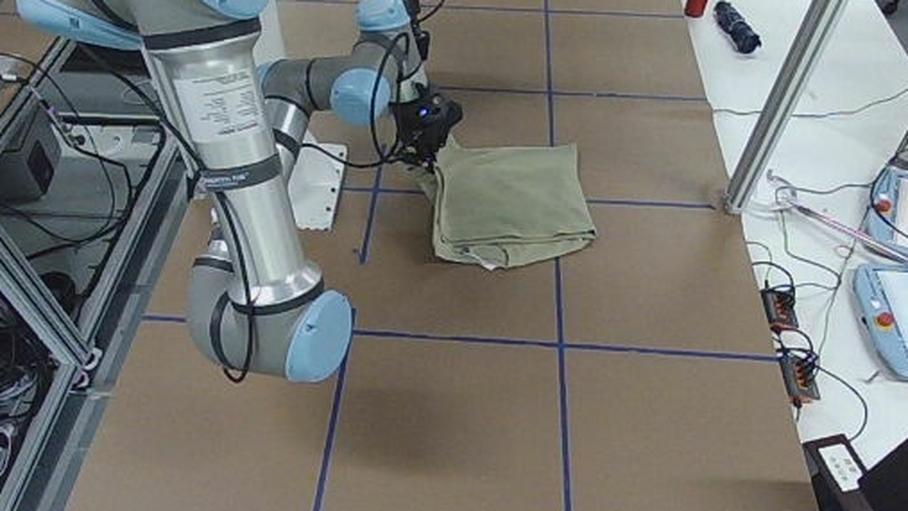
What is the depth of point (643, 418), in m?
1.147
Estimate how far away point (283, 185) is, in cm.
74.1
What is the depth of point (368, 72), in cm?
92.4
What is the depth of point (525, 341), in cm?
124.2
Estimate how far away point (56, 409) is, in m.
2.014
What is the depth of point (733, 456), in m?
1.105
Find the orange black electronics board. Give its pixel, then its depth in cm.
(779, 302), 137.3 cm
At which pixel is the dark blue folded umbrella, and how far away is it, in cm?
(744, 36), 196.6 cm
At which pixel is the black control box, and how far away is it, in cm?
(24, 173), 242.2 cm
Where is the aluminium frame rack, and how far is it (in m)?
(4, 291), 1.777 m
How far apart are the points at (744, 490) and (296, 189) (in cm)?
105.2
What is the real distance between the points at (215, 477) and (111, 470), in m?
0.172
